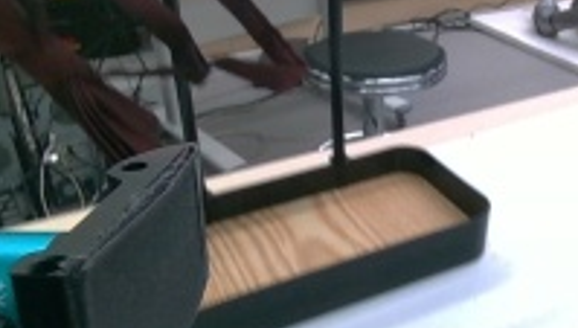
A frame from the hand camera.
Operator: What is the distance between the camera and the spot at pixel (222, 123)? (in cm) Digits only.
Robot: 214.3
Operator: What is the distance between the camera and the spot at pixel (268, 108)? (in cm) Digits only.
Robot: 222.6
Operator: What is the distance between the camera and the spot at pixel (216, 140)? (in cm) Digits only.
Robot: 195.9
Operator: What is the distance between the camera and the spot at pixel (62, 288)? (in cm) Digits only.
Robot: 6.7
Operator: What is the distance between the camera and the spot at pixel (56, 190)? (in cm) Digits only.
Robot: 166.8
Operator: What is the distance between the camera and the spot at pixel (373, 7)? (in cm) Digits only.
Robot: 291.5
